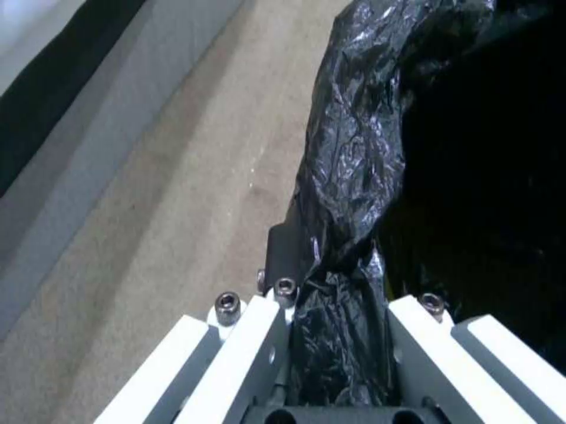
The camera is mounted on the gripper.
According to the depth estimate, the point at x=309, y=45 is 0.69m from the camera.
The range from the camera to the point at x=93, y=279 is 0.45m.
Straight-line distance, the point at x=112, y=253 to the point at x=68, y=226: 0.07m.
